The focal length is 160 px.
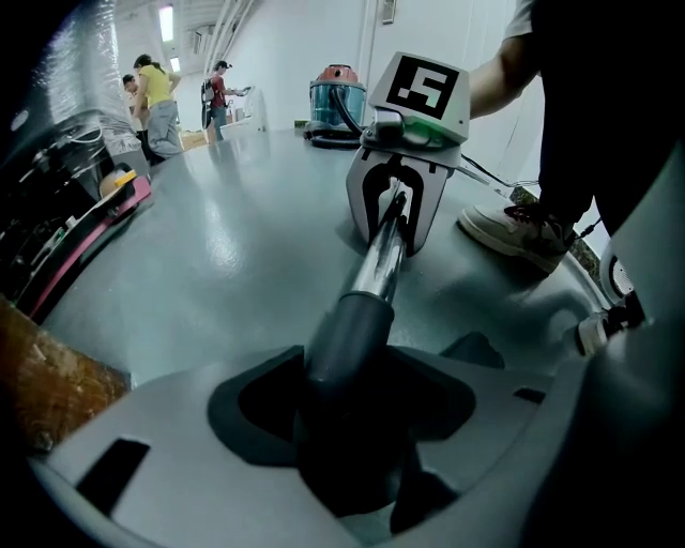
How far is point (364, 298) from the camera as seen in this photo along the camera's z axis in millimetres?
104

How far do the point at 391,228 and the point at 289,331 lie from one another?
136mm

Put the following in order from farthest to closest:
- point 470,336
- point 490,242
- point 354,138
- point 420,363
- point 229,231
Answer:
point 354,138, point 490,242, point 229,231, point 470,336, point 420,363

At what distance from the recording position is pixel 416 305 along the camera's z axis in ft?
0.507

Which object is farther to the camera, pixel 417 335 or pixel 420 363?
pixel 417 335

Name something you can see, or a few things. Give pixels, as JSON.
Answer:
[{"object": "distant canister", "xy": [337, 97]}]

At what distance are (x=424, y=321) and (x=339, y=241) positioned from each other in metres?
0.136

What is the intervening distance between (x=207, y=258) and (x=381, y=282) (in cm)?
20.8

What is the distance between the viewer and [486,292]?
17.3 centimetres

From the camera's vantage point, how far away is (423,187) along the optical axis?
0.463ft

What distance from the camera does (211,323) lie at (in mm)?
119

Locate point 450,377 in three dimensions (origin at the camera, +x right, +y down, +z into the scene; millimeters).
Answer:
(40, 40, 48)

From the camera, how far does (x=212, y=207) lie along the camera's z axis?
0.248 m

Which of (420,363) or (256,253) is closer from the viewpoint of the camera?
(420,363)

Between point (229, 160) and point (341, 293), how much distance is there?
0.744m

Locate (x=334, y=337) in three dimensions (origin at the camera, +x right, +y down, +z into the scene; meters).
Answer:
(-0.005, 0.040, 0.091)

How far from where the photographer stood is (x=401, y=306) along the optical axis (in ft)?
0.500

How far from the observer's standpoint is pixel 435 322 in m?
0.143
